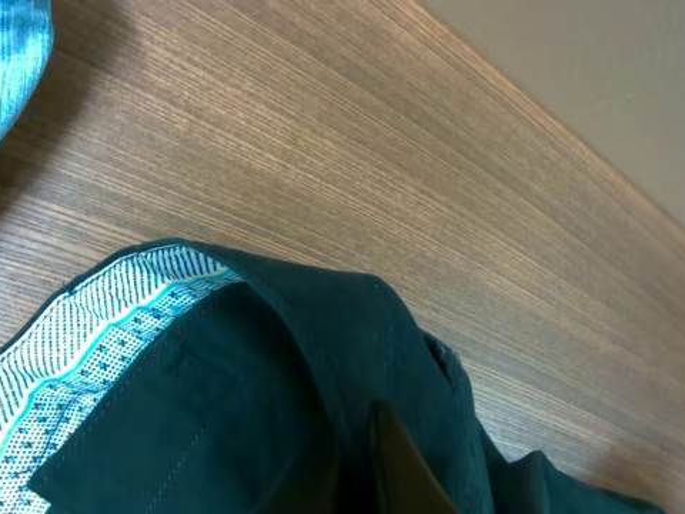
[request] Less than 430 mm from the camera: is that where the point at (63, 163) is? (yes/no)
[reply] yes
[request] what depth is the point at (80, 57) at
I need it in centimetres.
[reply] Around 21.6 cm.
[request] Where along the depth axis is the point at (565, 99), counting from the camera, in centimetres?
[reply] About 37.6 cm from the camera.
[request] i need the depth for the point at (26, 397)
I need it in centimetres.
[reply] It's roughly 17.1 cm from the lens.
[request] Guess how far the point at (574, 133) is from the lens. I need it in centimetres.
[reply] It's about 40.4 cm away.
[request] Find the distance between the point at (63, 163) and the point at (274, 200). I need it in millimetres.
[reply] I get 97 mm.
